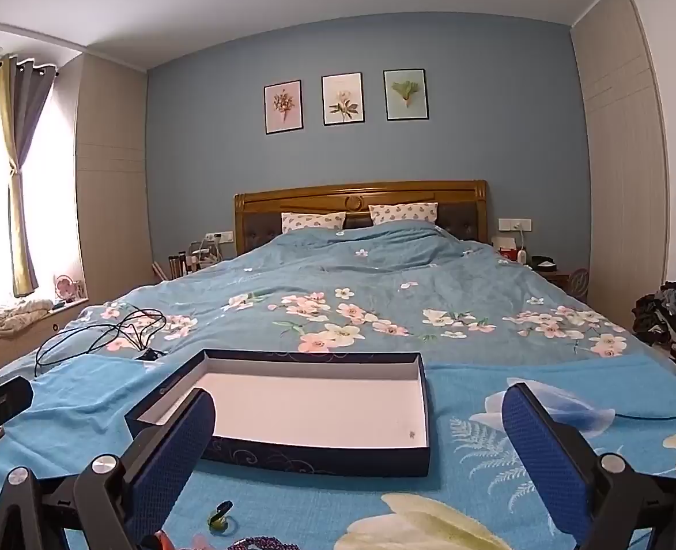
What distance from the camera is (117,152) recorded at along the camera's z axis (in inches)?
93.32

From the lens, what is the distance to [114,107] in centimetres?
225.0

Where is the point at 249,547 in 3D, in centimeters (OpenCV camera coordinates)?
(-6.4, 18.5, 18.5)

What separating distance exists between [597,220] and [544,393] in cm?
244.2

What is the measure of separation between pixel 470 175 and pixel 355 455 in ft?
7.823

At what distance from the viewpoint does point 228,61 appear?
2.440 metres

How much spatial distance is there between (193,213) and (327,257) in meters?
1.613

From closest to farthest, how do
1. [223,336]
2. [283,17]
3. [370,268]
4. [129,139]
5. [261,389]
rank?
[261,389]
[223,336]
[370,268]
[283,17]
[129,139]

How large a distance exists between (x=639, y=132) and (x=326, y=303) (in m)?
2.053

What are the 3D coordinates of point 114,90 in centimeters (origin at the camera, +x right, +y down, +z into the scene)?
(-186.7, -154.4, 222.1)

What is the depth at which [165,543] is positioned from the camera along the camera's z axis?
0.171 meters

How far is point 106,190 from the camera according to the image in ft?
7.574

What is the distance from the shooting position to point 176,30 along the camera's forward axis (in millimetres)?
2018

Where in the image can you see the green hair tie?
[221,516]

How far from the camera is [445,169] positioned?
91.23 inches

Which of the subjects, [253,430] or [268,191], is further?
[268,191]

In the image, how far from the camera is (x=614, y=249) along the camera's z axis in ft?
6.042

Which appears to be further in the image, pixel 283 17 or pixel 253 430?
pixel 283 17
